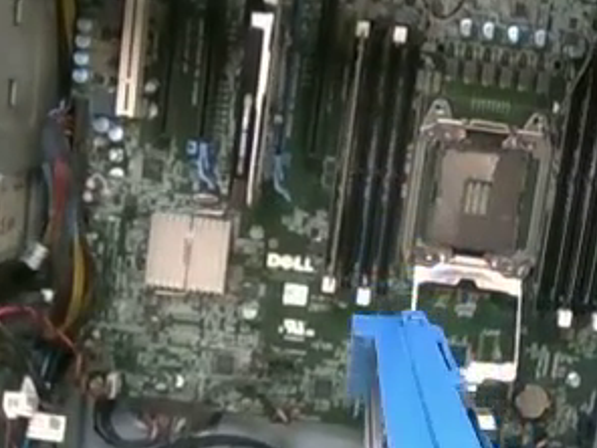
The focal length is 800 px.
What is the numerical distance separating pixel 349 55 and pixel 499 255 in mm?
141

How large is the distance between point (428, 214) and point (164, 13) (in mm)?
183

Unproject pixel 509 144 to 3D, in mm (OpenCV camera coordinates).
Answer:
(120, -45, 449)

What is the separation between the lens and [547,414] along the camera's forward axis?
1.540ft

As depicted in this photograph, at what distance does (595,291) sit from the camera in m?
0.45

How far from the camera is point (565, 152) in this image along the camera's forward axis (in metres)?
0.45

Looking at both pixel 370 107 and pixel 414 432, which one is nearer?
pixel 414 432

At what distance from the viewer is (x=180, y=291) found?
1.518 ft

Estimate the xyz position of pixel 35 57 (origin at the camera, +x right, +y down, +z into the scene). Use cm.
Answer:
(-13.3, -8.4, 42.2)

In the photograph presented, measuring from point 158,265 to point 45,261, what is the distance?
2.55 inches

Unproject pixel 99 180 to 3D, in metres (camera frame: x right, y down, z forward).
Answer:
(-0.111, -0.024, 0.461)

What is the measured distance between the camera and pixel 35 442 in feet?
1.42

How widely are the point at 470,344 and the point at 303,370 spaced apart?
0.10 metres

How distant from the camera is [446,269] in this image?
17.88 inches

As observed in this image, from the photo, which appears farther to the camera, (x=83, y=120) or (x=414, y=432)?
(x=83, y=120)

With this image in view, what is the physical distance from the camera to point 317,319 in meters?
0.47

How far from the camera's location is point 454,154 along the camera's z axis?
451 millimetres

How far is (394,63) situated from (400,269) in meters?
0.12

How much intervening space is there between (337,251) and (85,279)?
0.456 ft

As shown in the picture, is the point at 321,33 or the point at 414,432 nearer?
the point at 414,432

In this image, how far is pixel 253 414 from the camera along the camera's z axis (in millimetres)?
476
